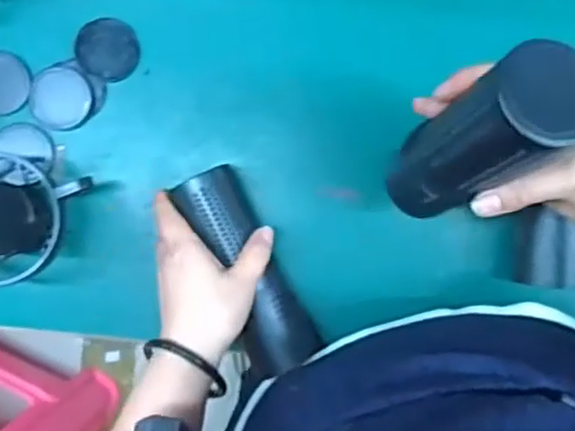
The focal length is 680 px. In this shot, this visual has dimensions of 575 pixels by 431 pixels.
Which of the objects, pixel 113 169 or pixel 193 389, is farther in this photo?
pixel 113 169

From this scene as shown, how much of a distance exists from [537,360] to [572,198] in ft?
0.310

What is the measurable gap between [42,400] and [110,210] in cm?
71.9

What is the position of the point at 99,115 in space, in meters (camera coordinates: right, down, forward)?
(-0.155, -0.082, 0.556)

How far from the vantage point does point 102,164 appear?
1.847 feet

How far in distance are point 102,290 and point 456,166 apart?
350 mm

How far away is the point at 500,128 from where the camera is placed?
0.329 metres

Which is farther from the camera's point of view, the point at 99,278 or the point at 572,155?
the point at 99,278

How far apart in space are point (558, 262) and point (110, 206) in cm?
36.1

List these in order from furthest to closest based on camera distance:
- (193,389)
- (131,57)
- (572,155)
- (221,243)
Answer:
(131,57), (221,243), (193,389), (572,155)

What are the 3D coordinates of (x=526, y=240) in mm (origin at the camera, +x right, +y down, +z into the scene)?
(182, 19, 519)

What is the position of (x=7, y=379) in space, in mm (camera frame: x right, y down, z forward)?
(-474, 278, 1139)

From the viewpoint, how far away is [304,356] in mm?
525

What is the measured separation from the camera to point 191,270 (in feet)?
1.529

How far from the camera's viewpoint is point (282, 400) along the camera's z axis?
1.505ft

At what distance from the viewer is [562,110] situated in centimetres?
32.3

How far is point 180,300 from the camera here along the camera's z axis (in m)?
0.459

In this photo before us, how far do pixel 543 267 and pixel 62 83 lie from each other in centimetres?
40.7

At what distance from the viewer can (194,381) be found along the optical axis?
0.429 meters

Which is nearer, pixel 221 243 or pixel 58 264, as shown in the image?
pixel 221 243

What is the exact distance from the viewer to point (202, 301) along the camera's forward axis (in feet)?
1.493

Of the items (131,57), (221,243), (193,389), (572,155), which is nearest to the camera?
(572,155)

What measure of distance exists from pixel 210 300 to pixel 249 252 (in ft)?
0.172
